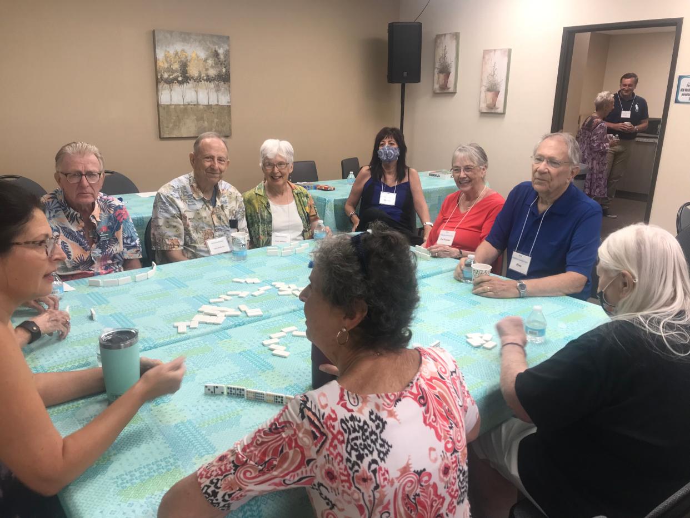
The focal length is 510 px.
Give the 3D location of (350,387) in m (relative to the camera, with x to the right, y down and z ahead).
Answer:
(0.01, 0.25, 0.99)

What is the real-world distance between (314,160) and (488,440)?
5870 mm

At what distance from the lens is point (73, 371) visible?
141cm

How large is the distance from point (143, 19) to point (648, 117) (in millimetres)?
7267

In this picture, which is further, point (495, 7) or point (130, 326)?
point (495, 7)

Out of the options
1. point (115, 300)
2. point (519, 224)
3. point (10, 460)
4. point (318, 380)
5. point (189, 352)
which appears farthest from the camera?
point (519, 224)

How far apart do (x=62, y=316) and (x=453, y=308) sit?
1.45 meters

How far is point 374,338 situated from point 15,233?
0.80m

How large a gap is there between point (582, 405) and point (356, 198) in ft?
11.0

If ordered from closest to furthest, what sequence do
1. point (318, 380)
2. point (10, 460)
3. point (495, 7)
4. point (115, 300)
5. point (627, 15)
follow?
point (10, 460) < point (318, 380) < point (115, 300) < point (627, 15) < point (495, 7)

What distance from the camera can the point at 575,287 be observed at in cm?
233

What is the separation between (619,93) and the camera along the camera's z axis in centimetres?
771

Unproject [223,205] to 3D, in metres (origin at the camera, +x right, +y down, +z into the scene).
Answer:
(-0.75, -0.33, 3.15)

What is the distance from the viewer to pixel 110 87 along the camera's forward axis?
211 inches

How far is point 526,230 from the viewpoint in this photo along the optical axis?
2711mm

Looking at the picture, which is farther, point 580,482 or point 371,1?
point 371,1

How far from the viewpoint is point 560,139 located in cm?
260

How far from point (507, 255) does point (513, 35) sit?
4598 mm

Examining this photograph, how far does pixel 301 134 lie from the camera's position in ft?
22.7

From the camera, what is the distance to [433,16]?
727cm

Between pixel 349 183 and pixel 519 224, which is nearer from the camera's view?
pixel 519 224

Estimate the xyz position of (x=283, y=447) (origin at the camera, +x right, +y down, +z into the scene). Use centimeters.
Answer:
(-11, 35, 94)

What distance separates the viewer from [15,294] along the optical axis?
111cm
